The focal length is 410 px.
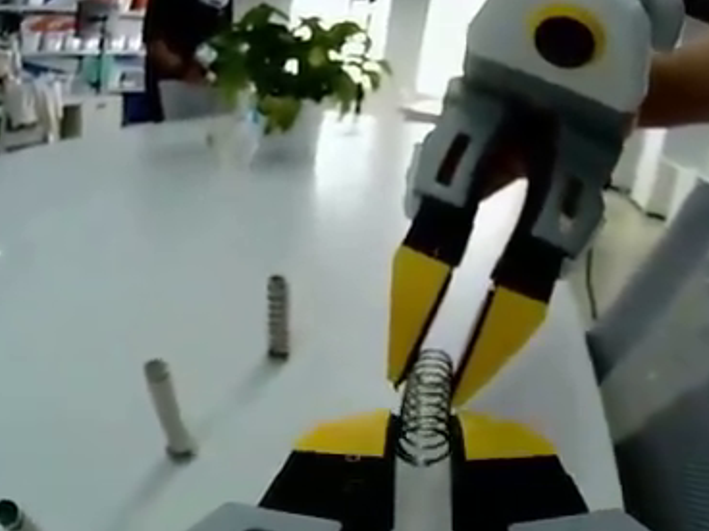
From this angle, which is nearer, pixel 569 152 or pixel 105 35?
pixel 569 152

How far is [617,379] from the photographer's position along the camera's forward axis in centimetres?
27.2

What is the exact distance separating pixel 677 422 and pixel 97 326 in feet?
1.354

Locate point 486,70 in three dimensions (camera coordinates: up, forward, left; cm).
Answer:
(8.1, 14.7, -5.2)

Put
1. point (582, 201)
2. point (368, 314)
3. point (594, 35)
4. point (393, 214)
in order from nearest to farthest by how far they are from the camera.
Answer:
point (594, 35)
point (582, 201)
point (368, 314)
point (393, 214)

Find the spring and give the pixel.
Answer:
(428, 391)

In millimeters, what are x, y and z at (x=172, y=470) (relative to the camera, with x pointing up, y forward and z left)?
(-104, 173, 96)

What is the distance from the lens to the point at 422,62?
4237 mm

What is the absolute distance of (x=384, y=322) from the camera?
31.6 centimetres

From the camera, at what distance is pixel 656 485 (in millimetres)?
175

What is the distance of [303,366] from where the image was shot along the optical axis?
26.1 cm

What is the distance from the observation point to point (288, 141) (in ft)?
2.572

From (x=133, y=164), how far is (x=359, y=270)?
0.580 metres

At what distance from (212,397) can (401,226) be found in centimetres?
35.6

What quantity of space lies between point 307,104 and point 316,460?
78.1cm

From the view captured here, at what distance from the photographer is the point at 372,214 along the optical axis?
55.6 centimetres

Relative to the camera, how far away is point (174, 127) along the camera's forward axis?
114.9cm

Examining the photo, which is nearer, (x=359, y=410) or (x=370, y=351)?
(x=359, y=410)
